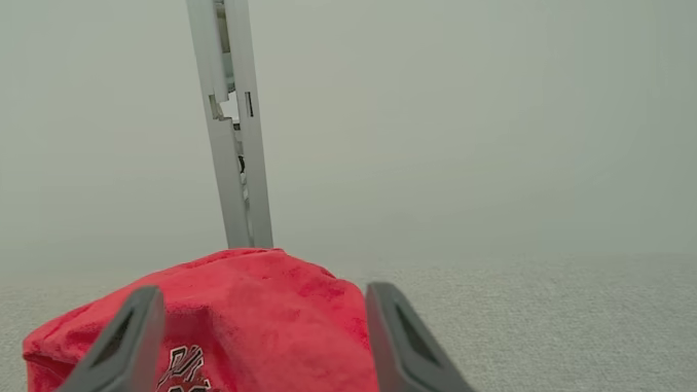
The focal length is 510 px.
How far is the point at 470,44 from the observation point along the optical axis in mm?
710

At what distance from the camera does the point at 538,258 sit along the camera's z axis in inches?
19.77

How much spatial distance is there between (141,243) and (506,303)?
0.603 meters

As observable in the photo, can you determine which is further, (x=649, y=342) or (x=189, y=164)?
(x=189, y=164)

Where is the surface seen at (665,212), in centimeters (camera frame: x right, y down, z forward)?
(42.4, 2.7, 77.9)

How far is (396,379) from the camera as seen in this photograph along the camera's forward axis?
8.5 cm

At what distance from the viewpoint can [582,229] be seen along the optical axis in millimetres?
789

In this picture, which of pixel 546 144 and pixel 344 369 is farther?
pixel 546 144

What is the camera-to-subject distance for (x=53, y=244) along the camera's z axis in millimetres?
805

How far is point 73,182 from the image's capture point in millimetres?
769

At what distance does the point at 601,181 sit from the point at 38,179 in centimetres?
83.9

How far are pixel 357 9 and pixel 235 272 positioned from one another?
0.508 meters

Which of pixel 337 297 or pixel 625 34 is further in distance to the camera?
pixel 625 34

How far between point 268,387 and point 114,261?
0.673 m

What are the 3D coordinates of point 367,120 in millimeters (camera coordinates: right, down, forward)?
(24, -102, 740)

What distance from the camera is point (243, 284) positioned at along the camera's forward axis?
263mm

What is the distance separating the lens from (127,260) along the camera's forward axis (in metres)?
0.807

